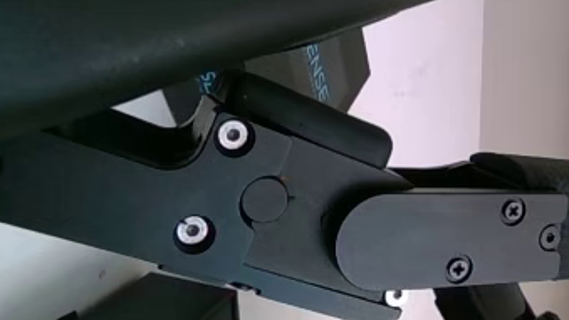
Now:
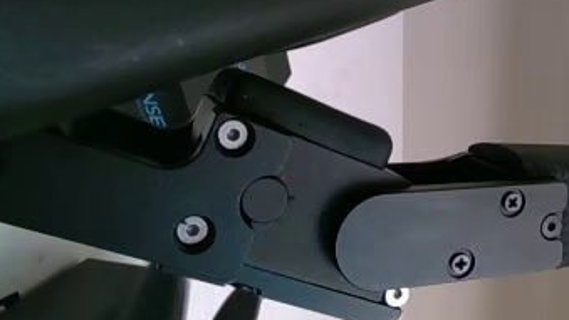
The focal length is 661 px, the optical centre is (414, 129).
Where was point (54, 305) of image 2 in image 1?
out of view
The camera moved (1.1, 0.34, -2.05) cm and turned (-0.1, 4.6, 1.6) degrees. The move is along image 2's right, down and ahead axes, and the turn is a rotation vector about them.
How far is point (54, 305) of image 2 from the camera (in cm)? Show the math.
In image 1: out of view, so can't triangulate
Depth by eye ≈ 16.5 cm
